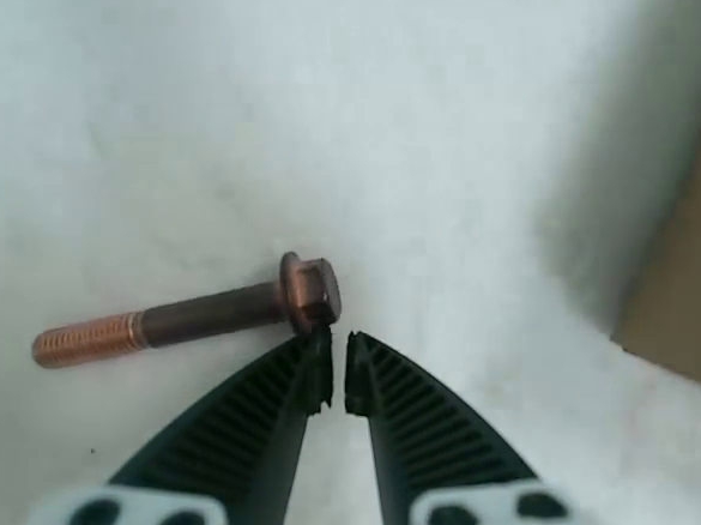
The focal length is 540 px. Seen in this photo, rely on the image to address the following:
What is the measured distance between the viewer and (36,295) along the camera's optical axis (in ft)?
0.47

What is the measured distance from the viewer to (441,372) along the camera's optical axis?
0.444 ft

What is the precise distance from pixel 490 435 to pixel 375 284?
0.170 feet

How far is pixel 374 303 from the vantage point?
0.444 feet

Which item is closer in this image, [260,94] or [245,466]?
[245,466]

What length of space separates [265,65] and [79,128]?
0.165ft

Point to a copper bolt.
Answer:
(194,312)

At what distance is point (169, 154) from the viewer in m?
0.14

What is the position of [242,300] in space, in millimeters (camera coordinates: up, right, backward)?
(-9, -26, -131)

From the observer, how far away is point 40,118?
0.459ft

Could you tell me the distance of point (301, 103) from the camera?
13.5 centimetres

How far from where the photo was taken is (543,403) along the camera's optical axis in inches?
5.27

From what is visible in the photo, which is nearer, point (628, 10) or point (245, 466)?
point (245, 466)

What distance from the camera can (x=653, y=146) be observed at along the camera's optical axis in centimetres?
12.9

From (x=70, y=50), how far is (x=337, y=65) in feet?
0.22

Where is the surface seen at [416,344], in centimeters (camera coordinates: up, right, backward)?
(-2.1, 1.7, -13.5)

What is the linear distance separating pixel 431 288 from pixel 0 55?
126mm
